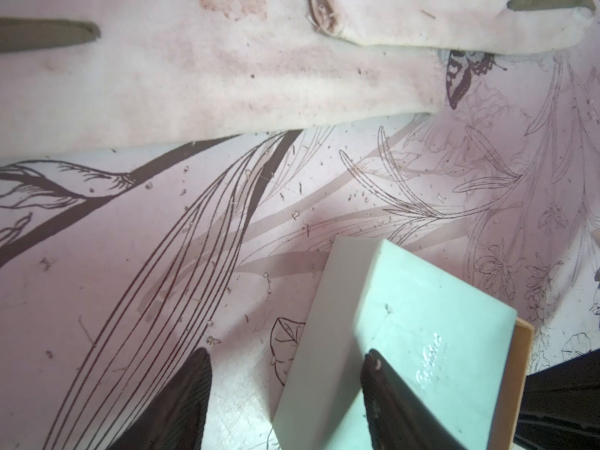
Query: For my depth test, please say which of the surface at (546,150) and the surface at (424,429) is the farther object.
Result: The surface at (546,150) is farther.
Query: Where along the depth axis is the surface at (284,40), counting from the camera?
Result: Roughly 11.3 cm.
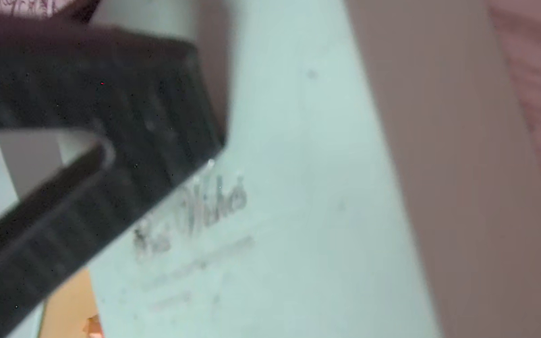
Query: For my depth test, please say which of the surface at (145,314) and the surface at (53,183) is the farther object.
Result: The surface at (145,314) is farther.
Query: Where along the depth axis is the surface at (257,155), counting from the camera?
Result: Roughly 6.0 cm.
